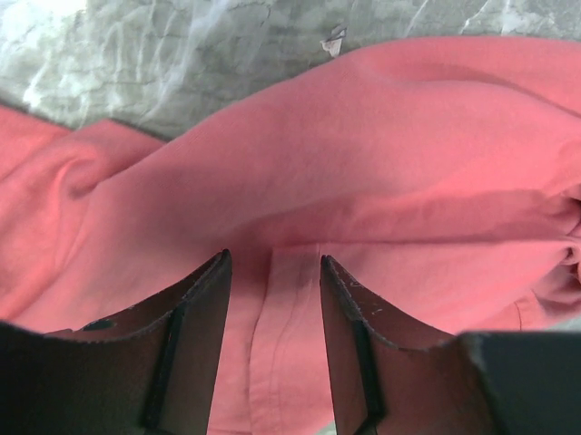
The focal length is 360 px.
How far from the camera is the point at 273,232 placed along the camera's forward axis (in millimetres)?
156

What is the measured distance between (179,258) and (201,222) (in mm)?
21

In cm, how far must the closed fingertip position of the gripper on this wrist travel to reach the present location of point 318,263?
2.6

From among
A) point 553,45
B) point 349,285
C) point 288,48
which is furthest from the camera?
point 553,45

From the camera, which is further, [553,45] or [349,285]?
[553,45]

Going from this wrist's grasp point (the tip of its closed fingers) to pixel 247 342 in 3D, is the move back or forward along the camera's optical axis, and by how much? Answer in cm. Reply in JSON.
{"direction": "forward", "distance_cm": 4.6}

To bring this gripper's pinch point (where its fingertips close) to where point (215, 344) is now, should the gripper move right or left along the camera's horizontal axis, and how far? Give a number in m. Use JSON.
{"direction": "left", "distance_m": 0.019}

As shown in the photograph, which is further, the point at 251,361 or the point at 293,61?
the point at 251,361

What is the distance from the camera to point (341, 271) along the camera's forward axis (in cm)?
12.4

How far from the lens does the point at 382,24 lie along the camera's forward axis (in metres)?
0.15

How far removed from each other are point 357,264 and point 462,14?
121 mm

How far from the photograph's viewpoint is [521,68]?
171 millimetres

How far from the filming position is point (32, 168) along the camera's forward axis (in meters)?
0.12

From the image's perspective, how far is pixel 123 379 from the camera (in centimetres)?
5.6

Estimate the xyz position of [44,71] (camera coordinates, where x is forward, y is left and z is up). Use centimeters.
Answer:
(11.5, 8.0, 4.9)

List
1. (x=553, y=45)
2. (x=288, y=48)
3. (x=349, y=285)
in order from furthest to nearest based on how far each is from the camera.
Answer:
(x=553, y=45), (x=288, y=48), (x=349, y=285)

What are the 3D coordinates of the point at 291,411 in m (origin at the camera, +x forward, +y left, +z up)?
(0.222, -0.002, -0.121)

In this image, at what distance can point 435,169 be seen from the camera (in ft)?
0.55

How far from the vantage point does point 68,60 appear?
11.6 centimetres

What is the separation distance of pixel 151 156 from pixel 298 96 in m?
0.05

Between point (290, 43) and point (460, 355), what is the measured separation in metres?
0.13

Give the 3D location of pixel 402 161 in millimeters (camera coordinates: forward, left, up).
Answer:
(153, -49, 25)

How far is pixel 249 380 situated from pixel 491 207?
0.17 meters

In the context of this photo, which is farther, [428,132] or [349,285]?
[428,132]

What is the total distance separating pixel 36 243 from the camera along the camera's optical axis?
131 mm

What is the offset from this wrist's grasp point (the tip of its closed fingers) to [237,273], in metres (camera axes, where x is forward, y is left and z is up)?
(0.014, 0.018, -0.007)

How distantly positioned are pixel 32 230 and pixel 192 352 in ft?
0.27
